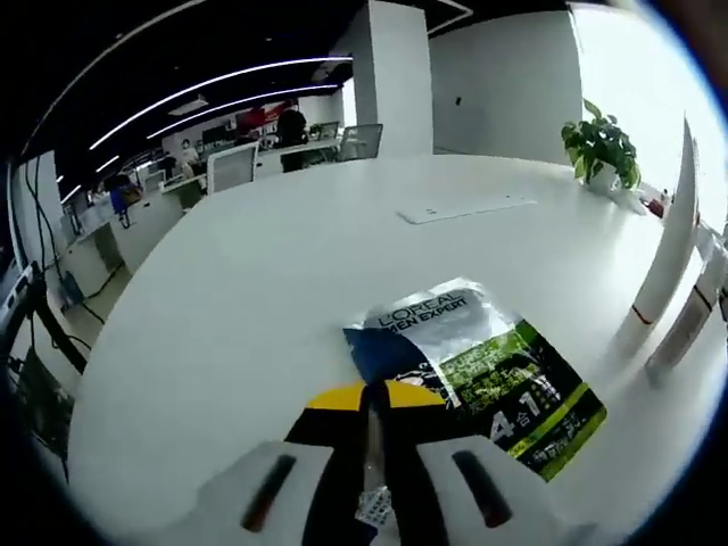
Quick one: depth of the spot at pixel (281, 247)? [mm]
approx. 266 mm
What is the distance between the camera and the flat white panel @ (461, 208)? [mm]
approx. 331 mm
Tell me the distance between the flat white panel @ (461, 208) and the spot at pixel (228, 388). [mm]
approx. 353 mm
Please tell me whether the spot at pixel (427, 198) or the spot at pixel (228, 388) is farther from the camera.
the spot at pixel (427, 198)
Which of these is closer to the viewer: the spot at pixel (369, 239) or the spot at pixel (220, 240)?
the spot at pixel (369, 239)
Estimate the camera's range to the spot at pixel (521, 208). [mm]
approx. 337 mm
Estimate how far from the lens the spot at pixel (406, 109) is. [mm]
approx. 2221 mm
